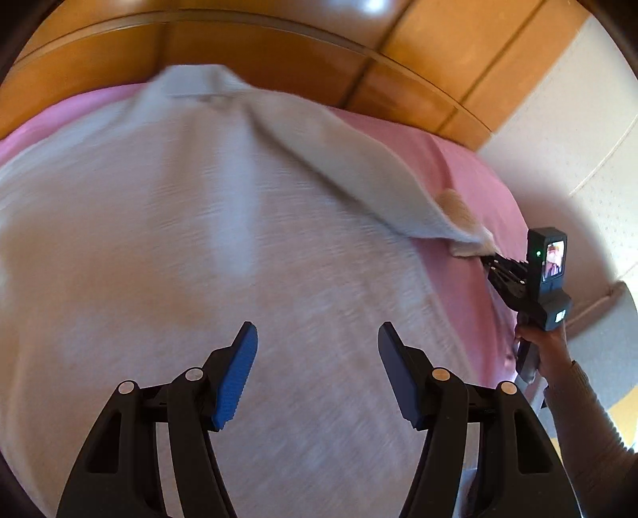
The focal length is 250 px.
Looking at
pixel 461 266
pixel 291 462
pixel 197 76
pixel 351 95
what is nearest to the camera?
pixel 291 462

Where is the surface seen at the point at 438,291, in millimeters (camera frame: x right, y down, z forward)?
(122, 27, 227)

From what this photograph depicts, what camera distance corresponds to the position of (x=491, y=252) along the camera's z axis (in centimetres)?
29.5

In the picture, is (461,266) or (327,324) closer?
(327,324)

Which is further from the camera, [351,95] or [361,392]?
[351,95]

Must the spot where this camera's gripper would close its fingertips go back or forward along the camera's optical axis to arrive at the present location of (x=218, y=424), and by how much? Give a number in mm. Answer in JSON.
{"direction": "back", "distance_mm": 74}

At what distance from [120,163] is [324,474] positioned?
10.39 inches

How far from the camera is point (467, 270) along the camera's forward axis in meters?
0.272

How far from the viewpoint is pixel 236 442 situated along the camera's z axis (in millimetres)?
101

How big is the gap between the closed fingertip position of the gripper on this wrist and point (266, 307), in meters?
0.037

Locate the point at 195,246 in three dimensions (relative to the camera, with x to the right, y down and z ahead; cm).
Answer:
(-8.0, -1.2, 14.5)

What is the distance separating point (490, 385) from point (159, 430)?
301 millimetres

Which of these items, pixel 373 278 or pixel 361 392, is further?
pixel 373 278

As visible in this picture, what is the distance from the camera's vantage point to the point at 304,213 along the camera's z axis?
0.197 metres

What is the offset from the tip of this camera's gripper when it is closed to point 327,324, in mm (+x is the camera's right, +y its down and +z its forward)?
(6, 5, 27)

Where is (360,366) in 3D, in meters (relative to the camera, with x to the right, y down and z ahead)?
(0.027, 0.068, 0.152)

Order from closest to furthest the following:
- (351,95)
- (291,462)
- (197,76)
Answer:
(291,462) < (197,76) < (351,95)

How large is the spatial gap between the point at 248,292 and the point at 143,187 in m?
0.114

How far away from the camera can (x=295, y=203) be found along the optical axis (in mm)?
199

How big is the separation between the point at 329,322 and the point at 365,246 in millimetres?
80

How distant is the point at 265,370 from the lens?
12.8cm

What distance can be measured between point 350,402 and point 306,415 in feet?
0.101

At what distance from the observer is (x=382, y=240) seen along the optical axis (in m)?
0.223

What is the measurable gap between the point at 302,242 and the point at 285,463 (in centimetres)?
15.1

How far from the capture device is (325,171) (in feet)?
0.730

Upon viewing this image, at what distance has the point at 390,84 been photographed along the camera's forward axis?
0.403 meters

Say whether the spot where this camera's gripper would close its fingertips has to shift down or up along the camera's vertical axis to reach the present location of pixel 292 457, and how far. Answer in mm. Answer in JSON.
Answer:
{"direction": "down", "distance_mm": 75}
